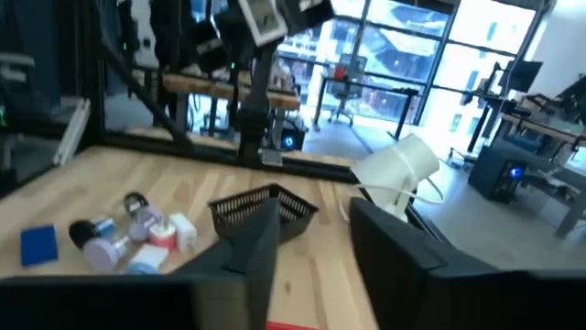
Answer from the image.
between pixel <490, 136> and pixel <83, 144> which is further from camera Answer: pixel <490, 136>
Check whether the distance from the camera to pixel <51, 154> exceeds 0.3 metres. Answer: yes
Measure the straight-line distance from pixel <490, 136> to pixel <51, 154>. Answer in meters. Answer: 4.225 metres
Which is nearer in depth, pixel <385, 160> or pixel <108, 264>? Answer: pixel <108, 264>
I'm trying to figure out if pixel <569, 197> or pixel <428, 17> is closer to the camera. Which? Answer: pixel <569, 197>
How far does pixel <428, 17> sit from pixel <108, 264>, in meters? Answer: 4.820 metres
